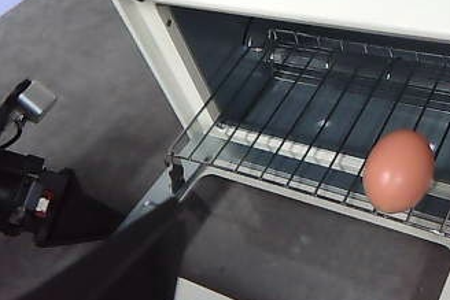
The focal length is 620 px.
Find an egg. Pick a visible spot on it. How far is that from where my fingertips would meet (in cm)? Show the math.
Where the fingertips would meet: pixel (321, 214), depth: about 12.3 cm
Egg: pixel (399, 170), depth: about 39.3 cm
Ahead = object depth - fingertip depth = 39.3 - 12.3 = 27.0 cm
Right of the fingertips: about 5.2 cm
Down from the fingertips: about 3.7 cm
Total distance = sqrt(ahead^2 + right^2 + down^2) = sqrt(27.0^2 + 5.2^2 + 3.7^2) = 27.7 cm
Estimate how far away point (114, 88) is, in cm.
69.8
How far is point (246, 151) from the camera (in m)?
0.534
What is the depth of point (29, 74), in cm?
75.3
